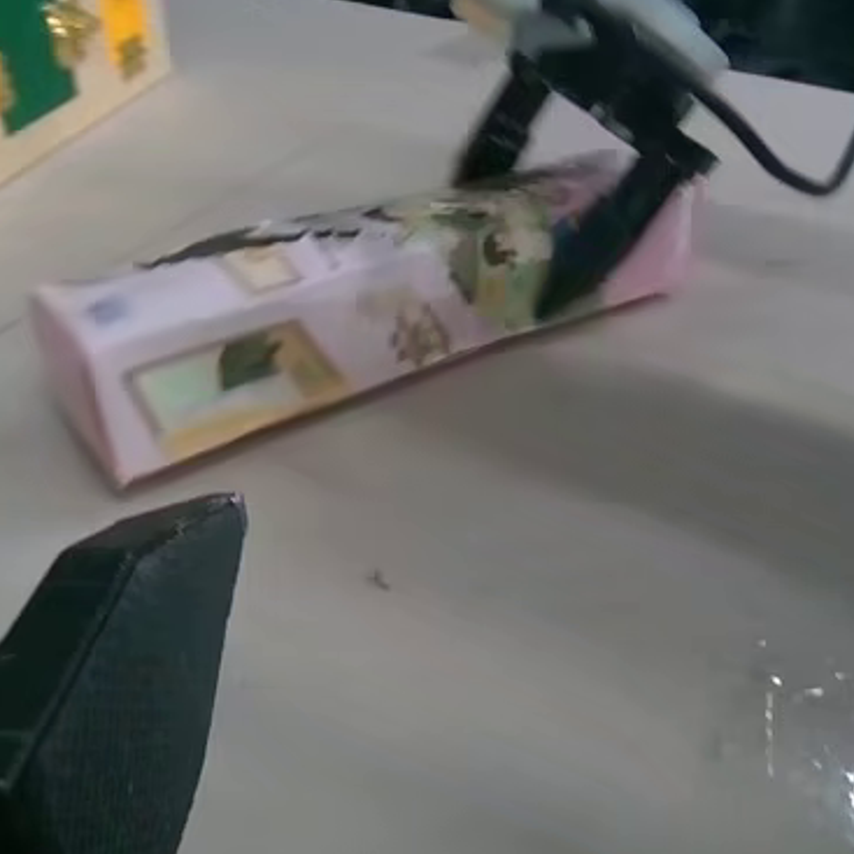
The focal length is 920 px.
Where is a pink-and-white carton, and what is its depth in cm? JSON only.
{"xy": [180, 354], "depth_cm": 26.0}
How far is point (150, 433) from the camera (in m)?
0.265
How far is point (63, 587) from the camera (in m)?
0.073
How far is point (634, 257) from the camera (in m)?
0.349
